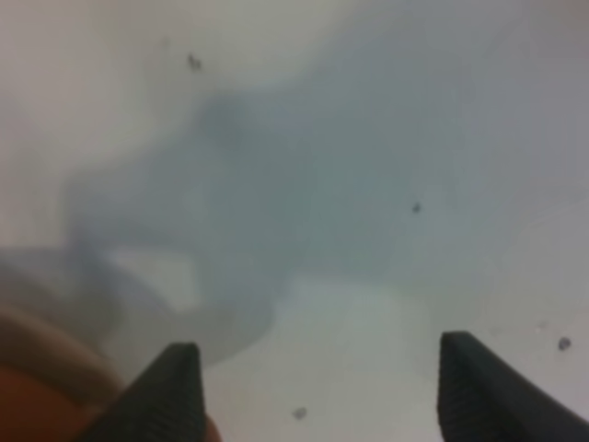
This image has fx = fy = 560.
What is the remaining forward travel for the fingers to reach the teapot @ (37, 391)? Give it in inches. Only counting the approach direction, the teapot @ (37, 391) is forward of the fingertip plane by 1.1 inches.
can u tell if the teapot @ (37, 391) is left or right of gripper With the gripper as reference, the teapot @ (37, 391) sits to the left.
